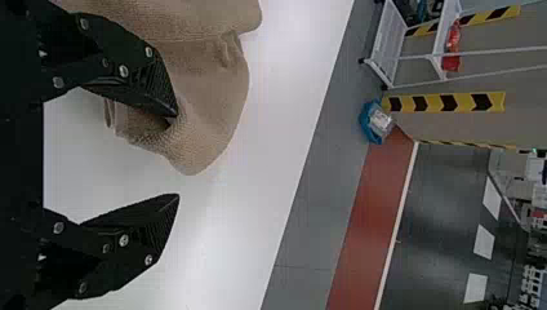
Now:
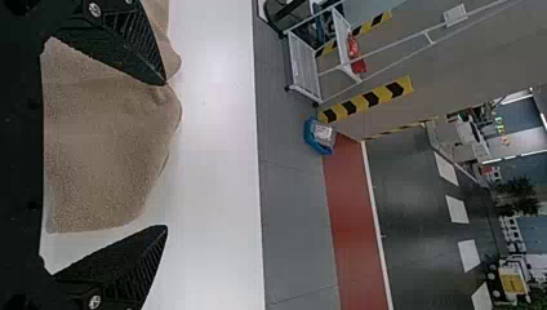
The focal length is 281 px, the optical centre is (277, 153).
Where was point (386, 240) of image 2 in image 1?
[398, 246]
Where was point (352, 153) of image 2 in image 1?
[402, 150]
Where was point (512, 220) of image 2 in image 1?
[539, 273]
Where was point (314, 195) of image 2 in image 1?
[346, 179]
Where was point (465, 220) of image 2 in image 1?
[487, 255]
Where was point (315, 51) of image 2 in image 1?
[407, 28]
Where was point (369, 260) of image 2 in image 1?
[374, 258]
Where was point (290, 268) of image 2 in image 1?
[297, 239]
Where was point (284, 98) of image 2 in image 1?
[354, 71]
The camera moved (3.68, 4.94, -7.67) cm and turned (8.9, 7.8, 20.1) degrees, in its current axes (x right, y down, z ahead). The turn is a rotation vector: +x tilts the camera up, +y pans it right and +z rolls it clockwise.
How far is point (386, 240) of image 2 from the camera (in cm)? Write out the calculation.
In image 1: (398, 246)
Lens distortion: small
Without the rotation = (398, 246) rotated by (-8.9, -7.8, -20.1) degrees = (392, 248)
Parallax in y = 248 − 240 = 8 px, too small to triangulate
Estimated depth ≈ 291.1 cm
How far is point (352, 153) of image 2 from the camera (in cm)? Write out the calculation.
In image 1: (402, 150)
Lens distortion: small
Without the rotation = (402, 150) rotated by (-8.9, -7.8, -20.1) degrees = (358, 158)
Parallax in x = 358 − 352 = 6 px, too small to triangulate
Estimated depth ≈ 285.4 cm
